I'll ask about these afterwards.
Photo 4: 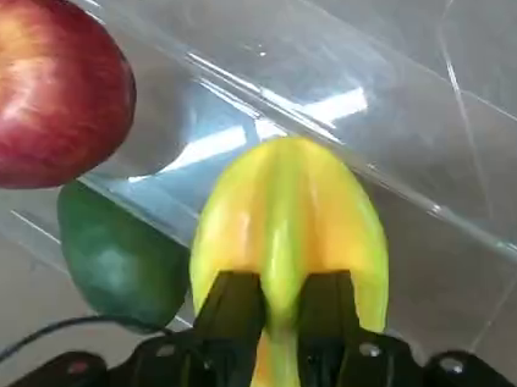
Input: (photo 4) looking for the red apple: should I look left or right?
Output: left
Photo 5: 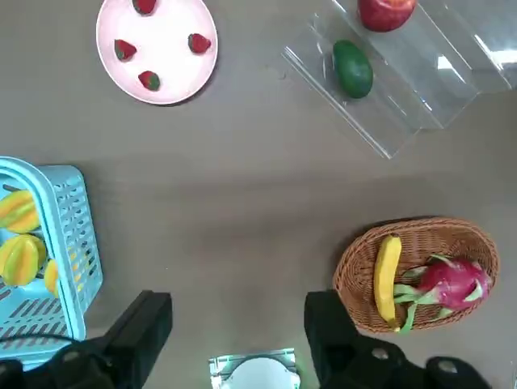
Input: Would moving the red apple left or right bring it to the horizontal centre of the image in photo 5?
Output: left
